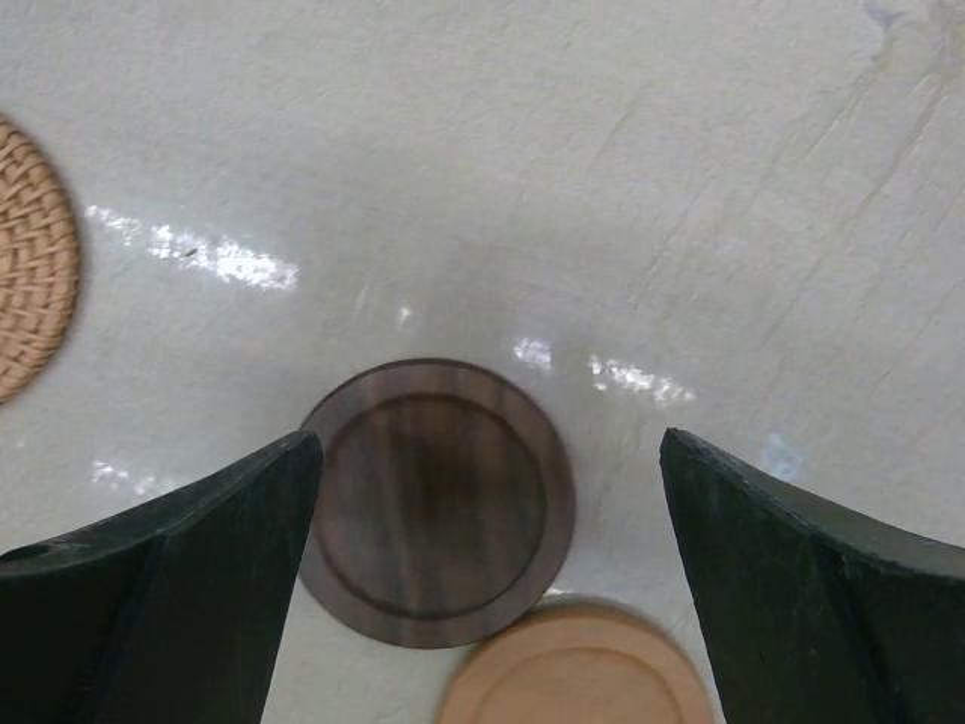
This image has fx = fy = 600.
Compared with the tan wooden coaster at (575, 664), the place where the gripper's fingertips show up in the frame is higher.
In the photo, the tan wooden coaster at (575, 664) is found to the right of the gripper.
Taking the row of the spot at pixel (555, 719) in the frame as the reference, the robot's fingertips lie above it.
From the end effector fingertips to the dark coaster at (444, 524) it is 4.4 cm.
